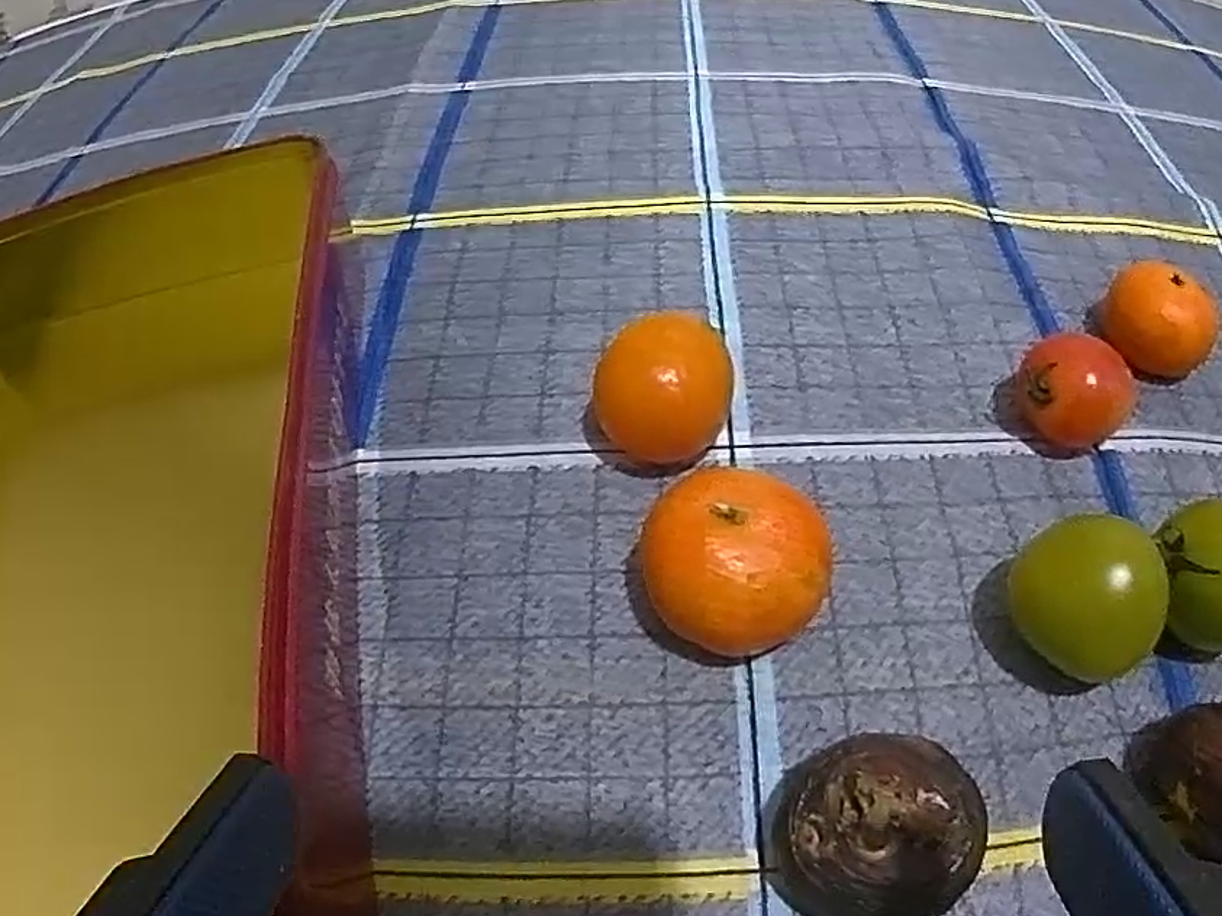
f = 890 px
If you measured straight from the red tomato at x=1073, y=389 to the orange fruit at x=735, y=551 with a ruler, what would you get in mm? Use a full sentence. Answer: A string stretched from the red tomato at x=1073, y=389 to the orange fruit at x=735, y=551 would measure 106 mm.
Which is farther from the spot the photo was taken from, the red tomato at x=1073, y=389 or the orange fruit at x=735, y=551? Use a full sentence. Answer: Between the orange fruit at x=735, y=551 and the red tomato at x=1073, y=389, the one that lies farther from the camera is the red tomato.
Width across the orange fruit at x=735, y=551, please. [mm] Use a full sentence. Answer: The estimated width of the orange fruit at x=735, y=551 is 40 mm.
